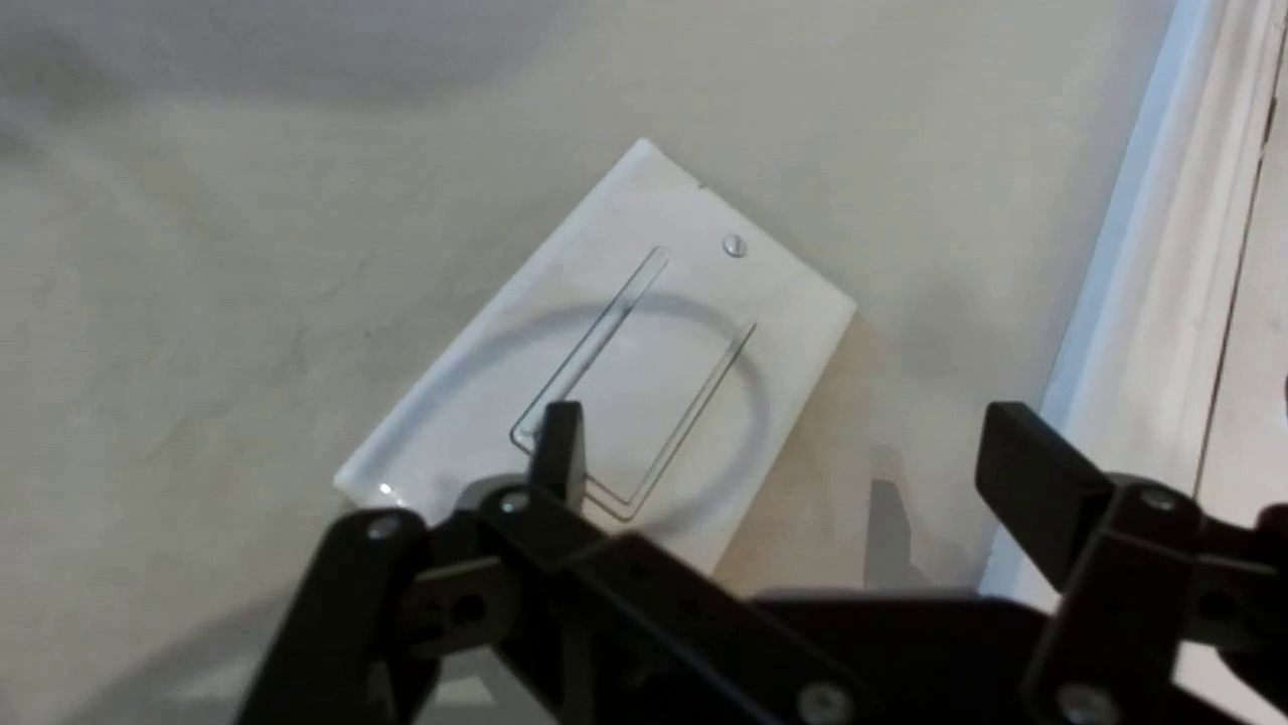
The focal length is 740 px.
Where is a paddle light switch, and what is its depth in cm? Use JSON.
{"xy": [655, 374], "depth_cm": 18.3}
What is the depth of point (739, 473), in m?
0.183
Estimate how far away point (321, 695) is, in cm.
7.8
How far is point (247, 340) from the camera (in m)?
0.159
